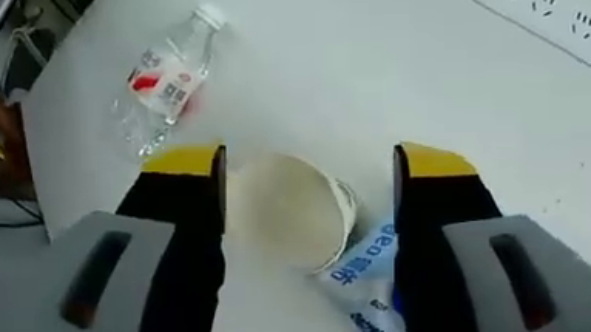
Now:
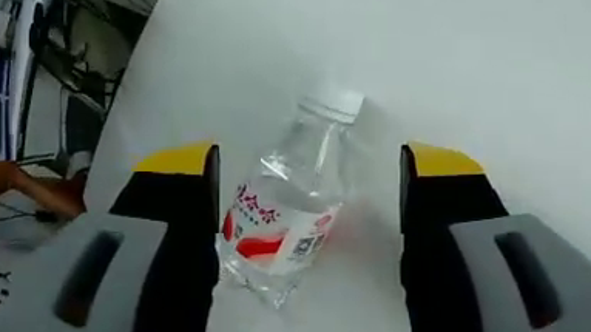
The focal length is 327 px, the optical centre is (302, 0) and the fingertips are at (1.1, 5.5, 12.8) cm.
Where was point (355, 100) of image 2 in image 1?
[222, 17]
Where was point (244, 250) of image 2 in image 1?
[137, 86]
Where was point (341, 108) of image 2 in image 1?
[213, 18]
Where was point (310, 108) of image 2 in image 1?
[197, 13]
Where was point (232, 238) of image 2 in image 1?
[132, 80]
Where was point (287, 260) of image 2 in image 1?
[158, 96]
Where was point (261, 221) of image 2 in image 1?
[152, 66]
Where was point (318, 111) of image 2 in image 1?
[201, 15]
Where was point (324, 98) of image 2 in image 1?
[206, 9]
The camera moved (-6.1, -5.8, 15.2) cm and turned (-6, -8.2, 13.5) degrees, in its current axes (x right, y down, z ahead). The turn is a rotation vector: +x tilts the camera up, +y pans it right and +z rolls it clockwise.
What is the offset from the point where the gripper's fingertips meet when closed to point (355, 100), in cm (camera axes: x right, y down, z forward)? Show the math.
In image 1: (222, 17)
Lens distortion: small
Without the rotation = (222, 17) rotated by (6, 8.2, -13.5) degrees = (272, -5)
Parallax in y = -5 - 100 = -105 px
Pixels from centre = -5 - 0 = -5 px
Depth = (focal length * move down - pixels from centre * move ahead) / parallax = (327 * (-5.8) - (-5) * 15.2) / (-105) = (-1896.6 - (-76)) / (-105) = -1820.6 / (-105) = 17.3 cm
Right of the camera ~ 2.9 cm
Down from the camera ~ 5.5 cm
From the fingertips = (right, down, depth) - fingertips = (2.9, 5.5, 17.3) - (1.1, 5.5, 12.8) = (1.8, 0.0, 4.5) cm
Between the fingers? no
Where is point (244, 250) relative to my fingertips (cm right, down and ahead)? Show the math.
In image 1: (137, 86)
Lens distortion: too large to triangulate
Depth ~ 13.6 cm
Right of the camera ~ -3.1 cm
Down from the camera ~ 13.6 cm
From the fingertips = (right, down, depth) - fingertips = (-3.1, 13.6, 13.6) - (1.1, 5.5, 12.8) = (-4.2, 8.1, 0.8) cm
Between the fingers? no
